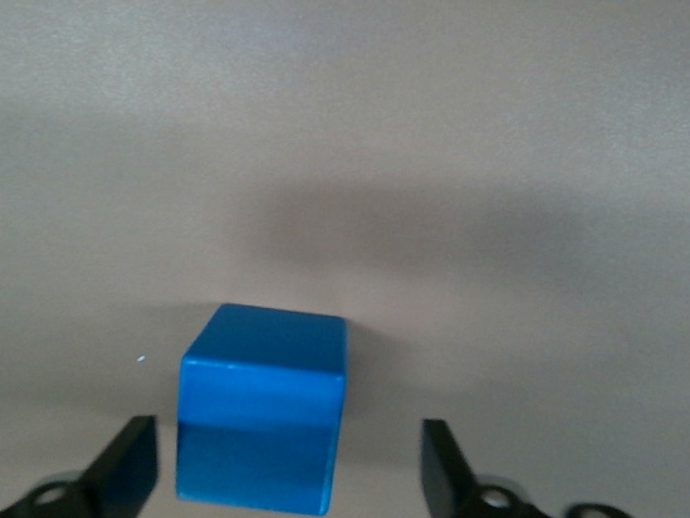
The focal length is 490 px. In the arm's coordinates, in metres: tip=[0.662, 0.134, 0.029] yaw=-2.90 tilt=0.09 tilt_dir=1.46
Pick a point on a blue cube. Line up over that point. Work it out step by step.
Blue cube: at (259, 406)
Spot straight below the gripper: (294, 434)
Error right in the picture ≈ -0.008 m
Error up in the picture ≈ 0.021 m
Picture right, in the arm's axes = (cos(yaw), sin(yaw)) = (cos(-2.90), sin(-2.90)) = (-0.971, -0.239)
Picture up, in the arm's axes = (-sin(yaw), cos(yaw)) = (0.239, -0.971)
Move = error right × picture right + error up × picture up = -0.008 × (-0.971, -0.239) + 0.021 × (0.239, -0.971) = (0.013, -0.018) m
Target = tip + move = (0.662, 0.134) + (0.013, -0.018) = (0.675, 0.116) m
Length of the move = √(0.013² + (-0.018)²) = 0.022 m
Lined up already (within 0.02 m)? 0.022 ≥ 0.02, so no
